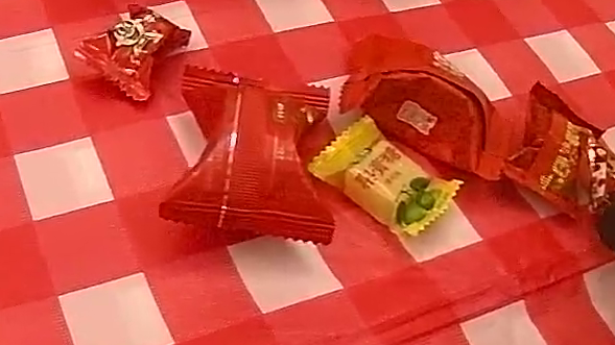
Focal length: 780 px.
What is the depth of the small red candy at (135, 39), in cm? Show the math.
Real size: about 2.9 cm
Edges: (108, 79), (154, 12)
Size in pixels = sqrt((154 - 108)^2 + (79 - 12)^2) = 81 px
Depth = focal length * real size / size in pixels = 780 * 2.9 / 81 = 27.9 cm
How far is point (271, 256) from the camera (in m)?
0.24
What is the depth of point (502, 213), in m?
0.27
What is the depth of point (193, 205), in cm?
23.1
